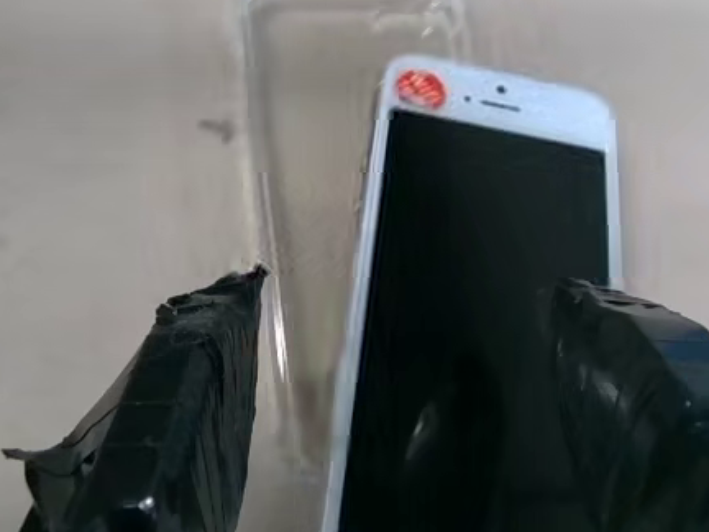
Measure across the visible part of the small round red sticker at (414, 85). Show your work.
True size ≈ 1.2 cm
Endpoints: (397, 79), (445, 96)
Size in the image = √((445 − 397)² + (96 − 79)²) = 51 px
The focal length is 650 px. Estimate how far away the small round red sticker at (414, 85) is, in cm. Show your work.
Depth = focal length × true size ÷ size in the image = 650 × 1.2 ÷ 51 = 15.3 cm
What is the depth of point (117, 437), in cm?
6.2
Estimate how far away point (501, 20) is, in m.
0.172
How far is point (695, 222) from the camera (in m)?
0.159
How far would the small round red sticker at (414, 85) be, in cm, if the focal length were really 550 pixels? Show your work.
Depth = focal length × true size ÷ size in the image = 550 × 1.2 ÷ 51 = 12.9 cm
